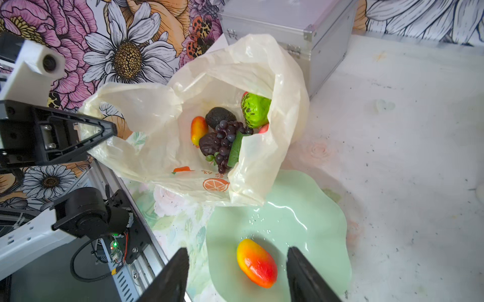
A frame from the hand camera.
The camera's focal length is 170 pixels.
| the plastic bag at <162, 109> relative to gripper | Left by 4.8 inches, up by 1.2 inches and forward by 9.0 inches. |
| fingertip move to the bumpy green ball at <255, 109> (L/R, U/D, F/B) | Right by 1.6 inches, up by 0.8 inches and forward by 10.8 inches. |
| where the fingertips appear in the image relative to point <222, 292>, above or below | Above. |
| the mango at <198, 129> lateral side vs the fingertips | Left. |
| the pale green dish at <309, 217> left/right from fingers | Right by 5.1 inches. |
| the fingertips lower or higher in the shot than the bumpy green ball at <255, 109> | Lower. |
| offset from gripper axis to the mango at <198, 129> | Left by 3.7 inches and down by 1.7 inches. |
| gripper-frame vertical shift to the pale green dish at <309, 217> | Down by 5.1 inches. |
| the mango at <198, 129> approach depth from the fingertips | 14.2 inches. |
